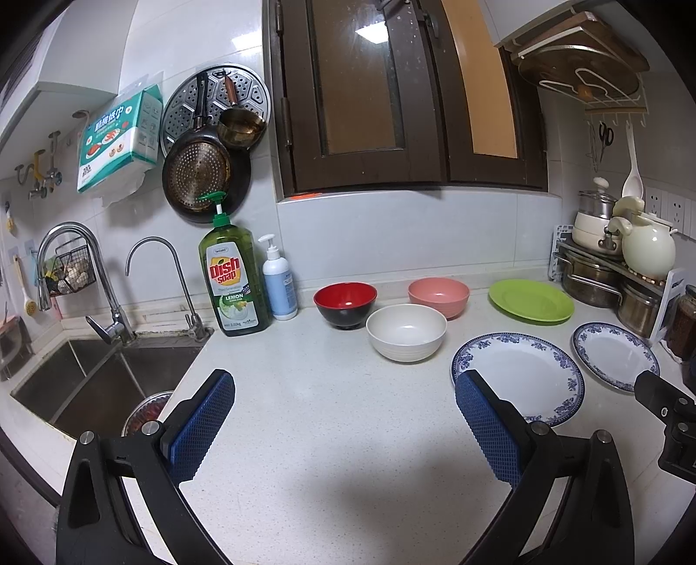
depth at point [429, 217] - 21.0 inches
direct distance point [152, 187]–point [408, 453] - 27.6 inches
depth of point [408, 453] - 9.4 inches
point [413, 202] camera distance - 20.4 inches
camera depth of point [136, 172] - 14.9 inches
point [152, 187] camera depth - 18.5 inches
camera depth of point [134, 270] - 21.5 inches
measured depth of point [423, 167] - 18.2 inches
